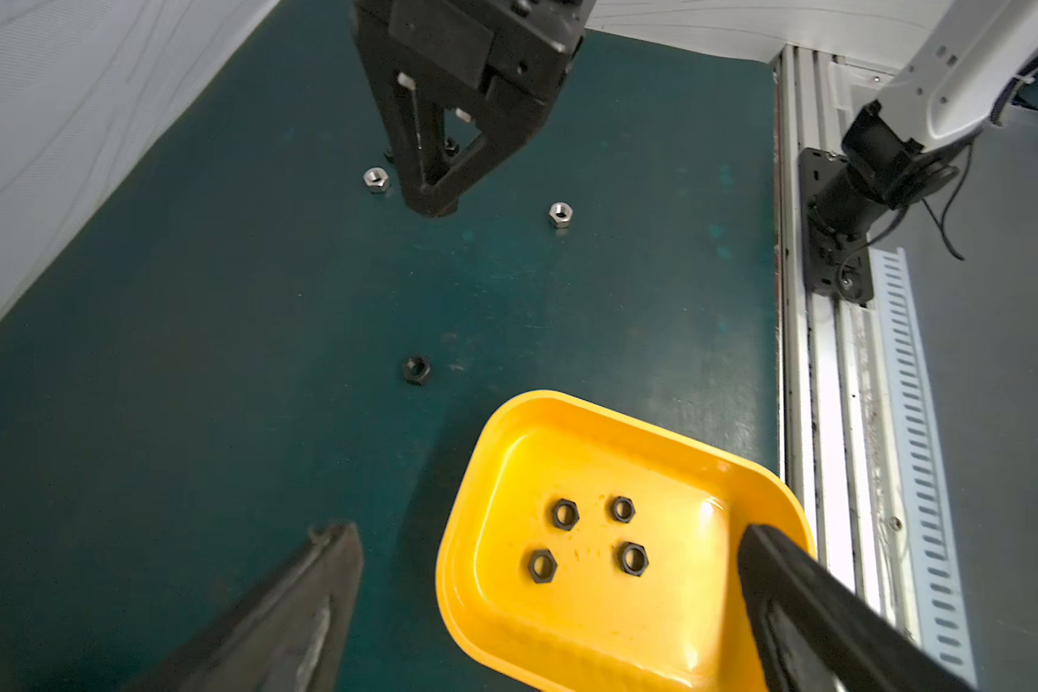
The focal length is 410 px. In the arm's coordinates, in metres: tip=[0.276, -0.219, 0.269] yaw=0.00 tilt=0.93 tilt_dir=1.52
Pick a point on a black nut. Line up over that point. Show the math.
Black nut: at (565, 514)
Where the gripper would land: (530, 538)
Offset right in the image ~ 0.028 m
Offset up in the image ~ 0.016 m
Image right, in the arm's axes = (cos(yaw), sin(yaw)) = (cos(0.00), sin(0.00)) = (1.000, 0.000)
Image up, in the arm's axes = (-sin(yaw), cos(yaw)) = (0.000, 1.000)
Move = offset right * image right + offset up * image up = 0.028 * (1.000, 0.000) + 0.016 * (0.000, 1.000) = (0.028, 0.016) m
Goal = tip + move = (0.276, -0.219) + (0.028, 0.016) = (0.304, -0.203) m
Length of the move = sqrt(0.028**2 + 0.016**2) = 0.032 m
Lined up before moving (within 0.02 m)? 0.032 >= 0.02, so no
